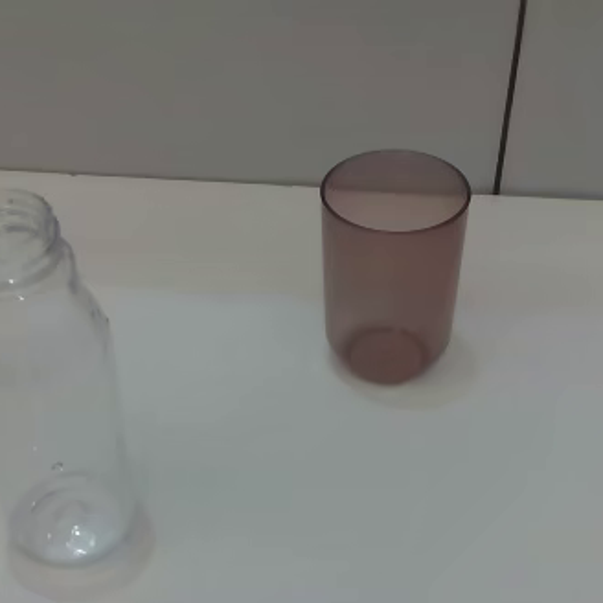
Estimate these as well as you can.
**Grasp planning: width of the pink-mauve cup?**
~63 mm

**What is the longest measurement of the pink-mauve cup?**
~111 mm

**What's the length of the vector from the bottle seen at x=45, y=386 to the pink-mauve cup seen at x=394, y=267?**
~174 mm

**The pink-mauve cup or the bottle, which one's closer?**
the bottle

